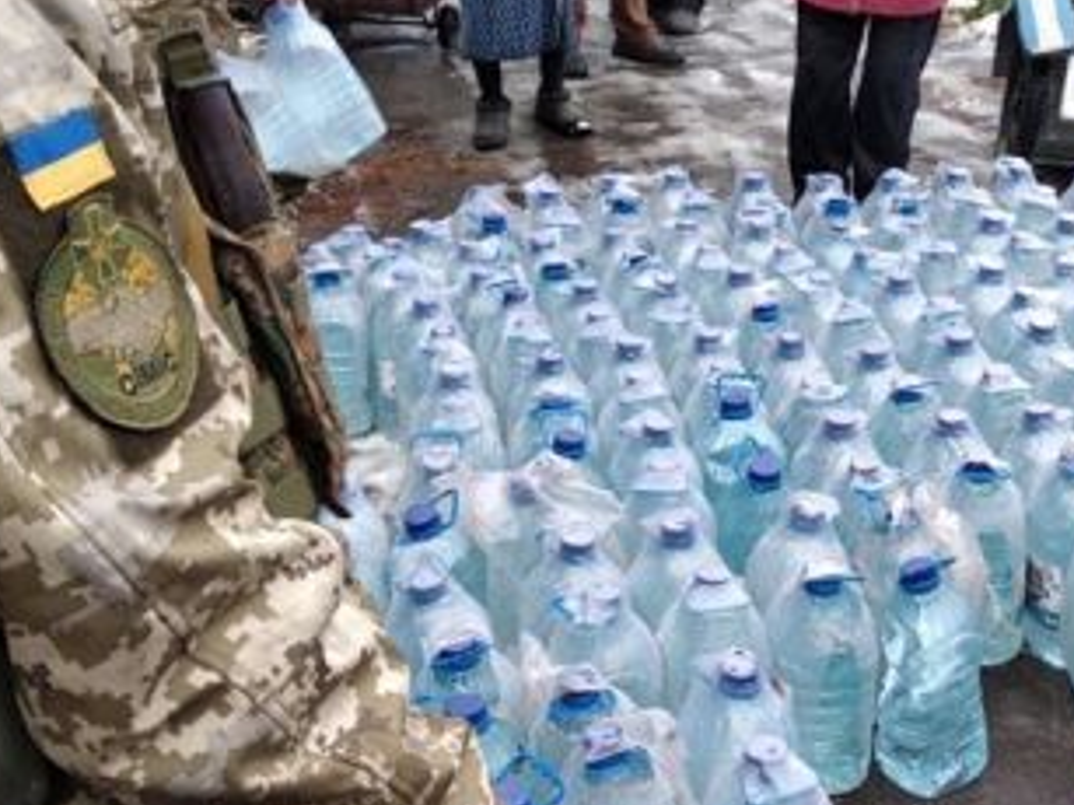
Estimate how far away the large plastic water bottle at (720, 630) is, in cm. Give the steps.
Edges: (663, 682), (763, 624)
Actual size ≈ 22.2 cm
Size in the image = √((763 − 663)² + (682 − 624)²) = 116 px
Focal length ≈ 1450 px
Depth = focal length × actual size / size in the image = 1450 × 22.2 / 116 = 277.5 cm
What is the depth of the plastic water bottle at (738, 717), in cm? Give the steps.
Edges: (685, 762), (780, 691)
Actual size ≈ 21.1 cm
Size in the image = √((780 − 685)² + (762 − 691)²) = 119 px
Depth = focal length × actual size / size in the image = 1450 × 21.1 / 119 = 257.1 cm
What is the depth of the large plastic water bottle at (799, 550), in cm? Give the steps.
Edges: (745, 582), (837, 510)
Actual size ≈ 24.1 cm
Size in the image = √((837 − 745)² + (582 − 510)²) = 117 px
Depth = focal length × actual size / size in the image = 1450 × 24.1 / 117 = 298.7 cm
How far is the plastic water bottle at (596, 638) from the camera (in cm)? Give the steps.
Edges: (618, 585), (618, 691)
Actual size ≈ 20.0 cm
Size in the image = 691 − 585 = 106 px
Depth = focal length × actual size / size in the image = 1450 × 20.0 / 106 = 273.6 cm
